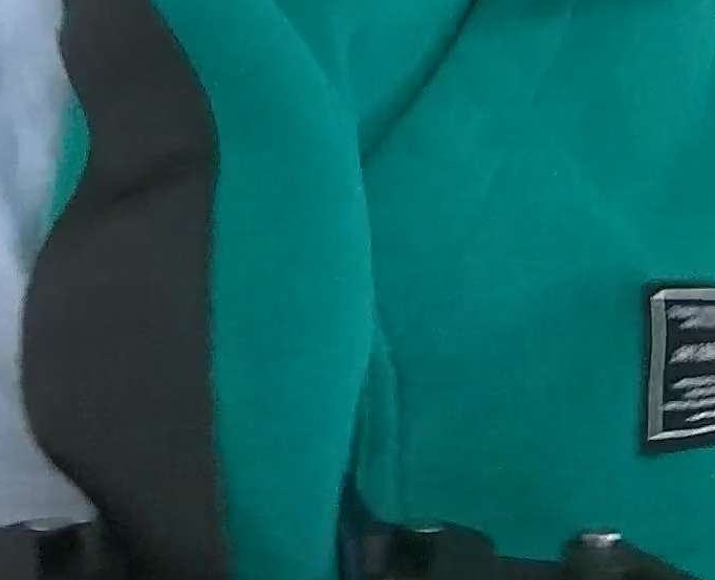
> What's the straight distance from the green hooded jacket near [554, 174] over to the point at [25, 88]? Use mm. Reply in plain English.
141mm
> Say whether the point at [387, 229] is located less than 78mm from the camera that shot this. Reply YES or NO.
NO
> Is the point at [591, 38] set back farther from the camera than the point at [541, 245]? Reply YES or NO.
YES
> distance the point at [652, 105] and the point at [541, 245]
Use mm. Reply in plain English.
I get 76mm.
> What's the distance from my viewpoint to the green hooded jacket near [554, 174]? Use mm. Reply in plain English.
Somewhere near 200mm.
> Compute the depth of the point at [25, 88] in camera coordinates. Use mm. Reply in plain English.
That's 192mm.
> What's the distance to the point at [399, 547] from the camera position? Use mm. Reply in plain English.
Somewhere near 110mm.
